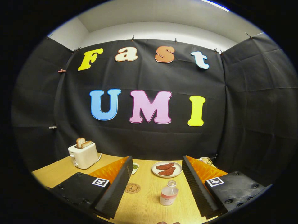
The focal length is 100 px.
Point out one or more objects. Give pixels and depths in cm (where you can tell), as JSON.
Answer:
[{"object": "white plate", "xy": [166, 169], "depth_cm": 54.0}, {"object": "white toaster", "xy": [83, 155], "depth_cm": 47.7}, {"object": "round coaster", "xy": [132, 188], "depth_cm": 35.8}, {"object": "wooden bench", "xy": [145, 202]}]

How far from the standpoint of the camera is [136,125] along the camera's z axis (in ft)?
2.717

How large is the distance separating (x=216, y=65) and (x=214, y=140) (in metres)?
0.963

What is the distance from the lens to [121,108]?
83.7 centimetres

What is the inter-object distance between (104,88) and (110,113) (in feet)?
0.886

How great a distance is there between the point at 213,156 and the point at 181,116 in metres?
0.621

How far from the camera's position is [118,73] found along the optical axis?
859 mm

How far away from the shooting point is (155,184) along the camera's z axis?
0.389 meters

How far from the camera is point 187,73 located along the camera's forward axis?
0.856 m

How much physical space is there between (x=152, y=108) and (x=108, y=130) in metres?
0.441

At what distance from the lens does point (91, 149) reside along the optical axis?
56.4cm

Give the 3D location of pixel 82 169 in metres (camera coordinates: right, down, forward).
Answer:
(-0.463, 0.423, 0.464)

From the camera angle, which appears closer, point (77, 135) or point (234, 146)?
point (234, 146)

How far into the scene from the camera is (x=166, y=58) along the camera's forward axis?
2.872 ft

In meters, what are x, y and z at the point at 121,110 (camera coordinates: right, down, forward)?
(-0.229, -0.021, 0.837)

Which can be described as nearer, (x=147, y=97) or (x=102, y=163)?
(x=102, y=163)

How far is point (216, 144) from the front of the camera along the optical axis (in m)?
0.809
